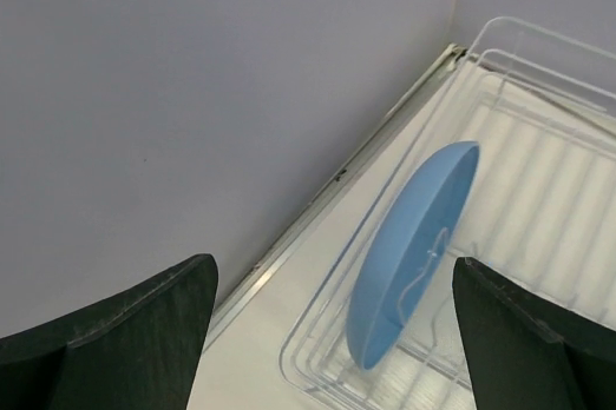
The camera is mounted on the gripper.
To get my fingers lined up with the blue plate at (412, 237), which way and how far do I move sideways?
4.2 cm right
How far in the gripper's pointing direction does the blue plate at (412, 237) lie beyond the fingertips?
8.3 cm
